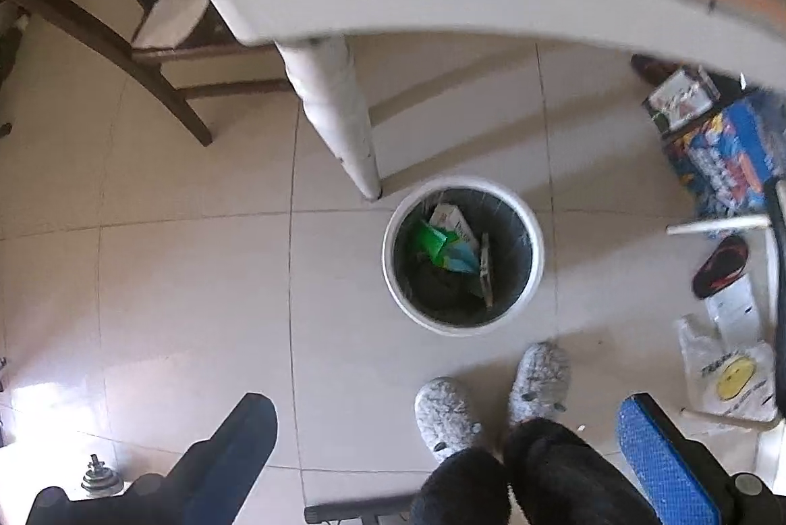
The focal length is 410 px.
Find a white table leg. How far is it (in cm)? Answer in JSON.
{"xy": [336, 105], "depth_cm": 41.0}
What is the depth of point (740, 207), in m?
0.774
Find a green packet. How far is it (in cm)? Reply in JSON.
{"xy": [433, 242], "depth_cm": 67.3}
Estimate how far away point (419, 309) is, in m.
0.634
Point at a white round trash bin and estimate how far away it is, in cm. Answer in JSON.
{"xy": [527, 228], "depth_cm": 64.9}
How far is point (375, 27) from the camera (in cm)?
25.0
